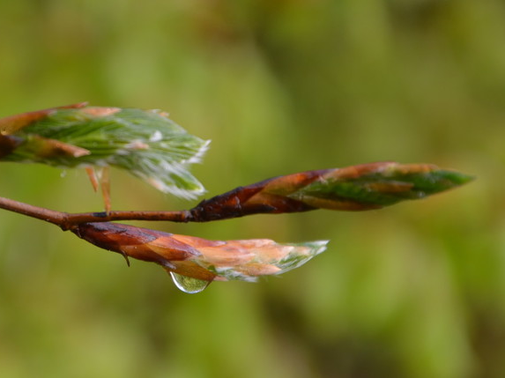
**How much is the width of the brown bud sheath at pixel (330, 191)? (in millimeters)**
I'd put it at 4 millimeters.

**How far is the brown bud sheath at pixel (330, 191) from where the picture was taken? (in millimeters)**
Roughly 112 millimeters from the viewpoint.

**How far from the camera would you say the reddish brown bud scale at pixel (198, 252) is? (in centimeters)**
12.3 centimeters from the camera.

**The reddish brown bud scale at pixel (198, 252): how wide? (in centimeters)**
I'd say 0.4 centimeters.

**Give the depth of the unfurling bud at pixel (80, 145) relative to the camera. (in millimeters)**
Maybe 112 millimeters.

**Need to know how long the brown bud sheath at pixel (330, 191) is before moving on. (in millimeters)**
Best guess, 26 millimeters.

